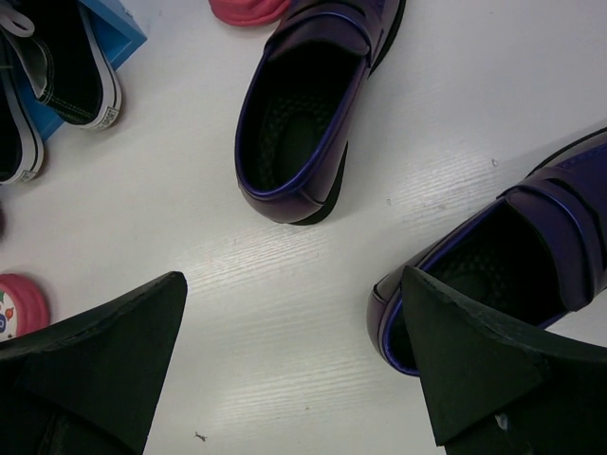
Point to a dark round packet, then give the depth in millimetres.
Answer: I can't tell, because I don't see any dark round packet.
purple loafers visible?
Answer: Yes.
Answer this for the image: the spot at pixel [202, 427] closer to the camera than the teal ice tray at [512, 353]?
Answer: I can't spot any teal ice tray.
